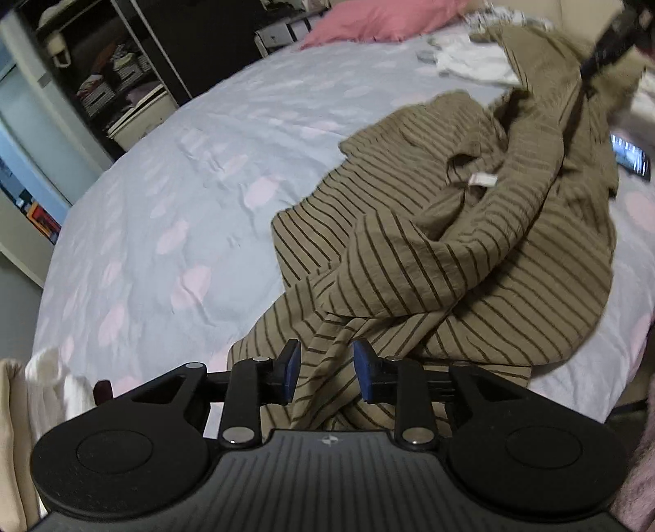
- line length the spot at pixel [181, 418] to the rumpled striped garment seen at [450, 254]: 18.2 centimetres
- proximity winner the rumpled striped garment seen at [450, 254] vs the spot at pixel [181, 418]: The spot at pixel [181, 418]
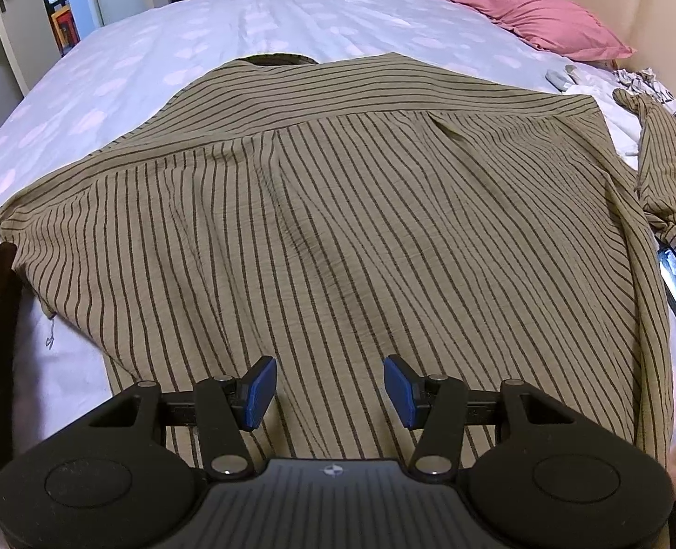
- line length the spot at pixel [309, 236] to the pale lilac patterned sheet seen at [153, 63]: 61.2 centimetres
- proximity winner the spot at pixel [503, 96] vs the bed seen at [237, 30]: The spot at pixel [503, 96]
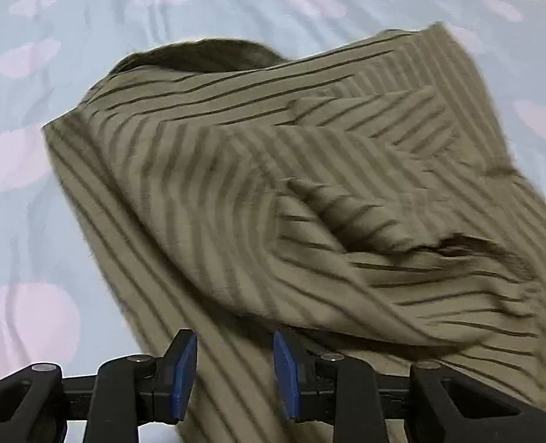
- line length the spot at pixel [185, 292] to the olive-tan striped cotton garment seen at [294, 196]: 8.3 centimetres
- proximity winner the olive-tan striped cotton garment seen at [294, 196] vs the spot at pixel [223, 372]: The spot at pixel [223, 372]
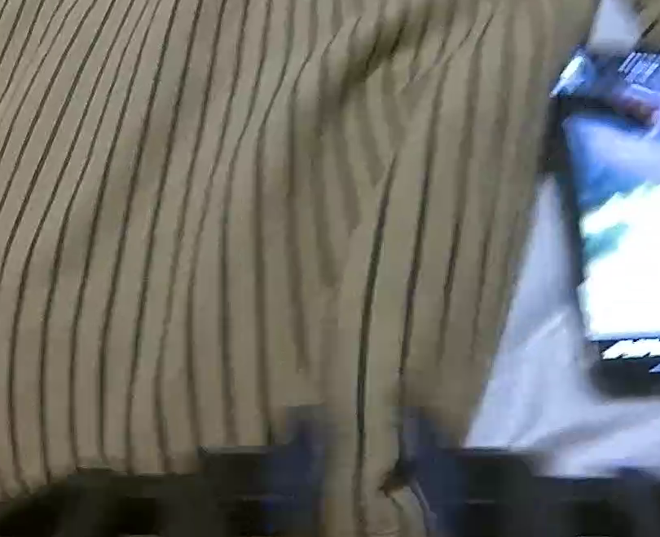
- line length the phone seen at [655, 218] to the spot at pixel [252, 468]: 17.5 centimetres
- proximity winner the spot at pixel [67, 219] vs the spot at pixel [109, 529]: The spot at pixel [109, 529]
